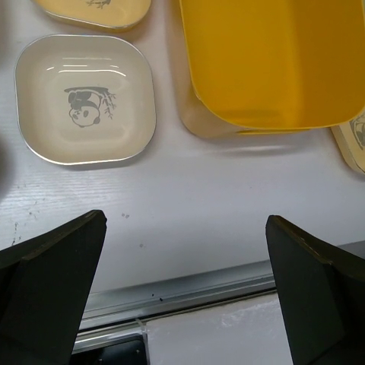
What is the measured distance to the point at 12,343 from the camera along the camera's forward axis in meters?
0.079

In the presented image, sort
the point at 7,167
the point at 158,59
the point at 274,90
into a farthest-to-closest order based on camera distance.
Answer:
the point at 274,90, the point at 158,59, the point at 7,167

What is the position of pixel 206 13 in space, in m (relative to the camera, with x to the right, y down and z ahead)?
(0.033, -0.231, 0.406)

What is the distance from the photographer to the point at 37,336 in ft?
0.297

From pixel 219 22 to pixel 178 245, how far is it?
0.305 metres

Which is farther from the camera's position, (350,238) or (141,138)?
(350,238)

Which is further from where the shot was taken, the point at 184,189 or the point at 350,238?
the point at 350,238

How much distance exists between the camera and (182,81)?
315mm

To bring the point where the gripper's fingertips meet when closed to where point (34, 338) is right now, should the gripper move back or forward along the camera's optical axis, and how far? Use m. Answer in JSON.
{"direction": "back", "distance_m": 0.061}

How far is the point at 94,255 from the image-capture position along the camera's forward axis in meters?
0.139

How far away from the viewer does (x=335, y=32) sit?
1.169 ft

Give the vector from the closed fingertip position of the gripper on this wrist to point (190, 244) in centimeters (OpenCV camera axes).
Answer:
(1.0, 5.9, 22.4)

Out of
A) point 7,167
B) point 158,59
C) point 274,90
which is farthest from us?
point 274,90

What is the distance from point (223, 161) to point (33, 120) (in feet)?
0.763

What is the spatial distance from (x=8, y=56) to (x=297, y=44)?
0.372 metres

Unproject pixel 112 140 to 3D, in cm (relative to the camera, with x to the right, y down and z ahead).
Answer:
(-8.4, -5.1, 36.4)

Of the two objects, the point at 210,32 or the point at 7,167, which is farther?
the point at 210,32

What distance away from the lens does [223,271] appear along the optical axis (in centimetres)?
38.0

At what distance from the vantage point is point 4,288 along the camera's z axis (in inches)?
2.95

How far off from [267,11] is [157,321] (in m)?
0.446

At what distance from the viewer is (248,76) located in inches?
16.10

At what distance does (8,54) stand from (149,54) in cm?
16.1

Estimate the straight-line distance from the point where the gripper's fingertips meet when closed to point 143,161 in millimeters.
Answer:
230

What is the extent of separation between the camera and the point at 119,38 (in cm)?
37.7

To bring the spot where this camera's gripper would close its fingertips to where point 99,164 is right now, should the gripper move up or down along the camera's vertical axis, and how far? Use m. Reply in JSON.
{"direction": "up", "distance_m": 0.039}

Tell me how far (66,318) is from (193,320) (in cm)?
28.3

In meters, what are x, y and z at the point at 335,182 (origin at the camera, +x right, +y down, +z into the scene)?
(0.224, 0.001, 0.427)
